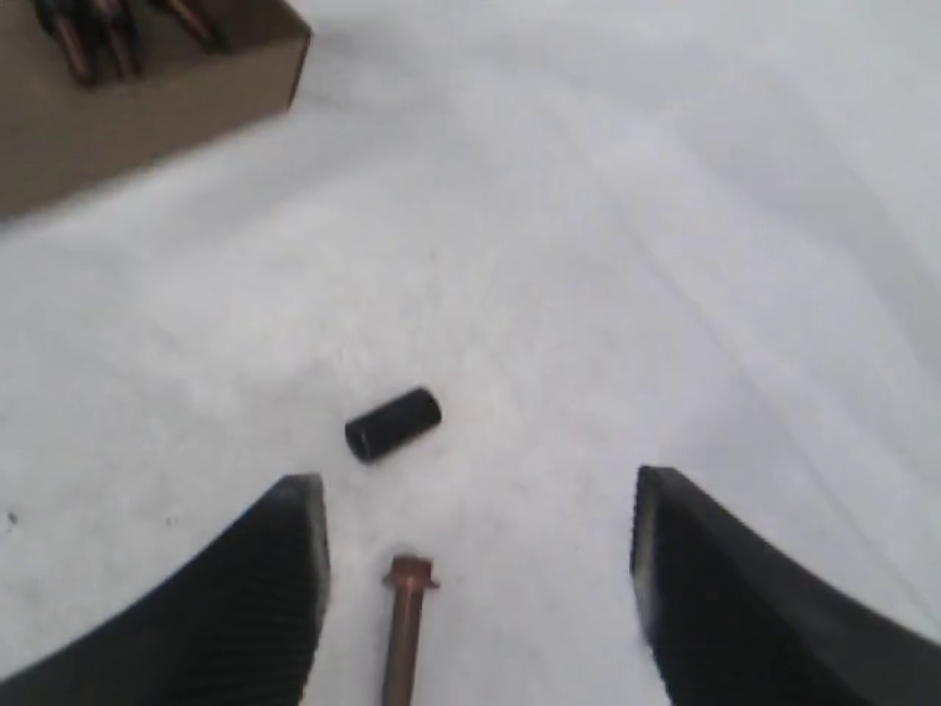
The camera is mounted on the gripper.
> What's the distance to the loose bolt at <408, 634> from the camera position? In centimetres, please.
Looks like 26.0 cm.
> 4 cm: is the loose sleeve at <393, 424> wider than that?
no
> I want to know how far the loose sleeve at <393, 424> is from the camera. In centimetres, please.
About 29.6 cm from the camera.
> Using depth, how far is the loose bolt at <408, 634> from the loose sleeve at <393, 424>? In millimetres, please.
Straight line: 79 mm.
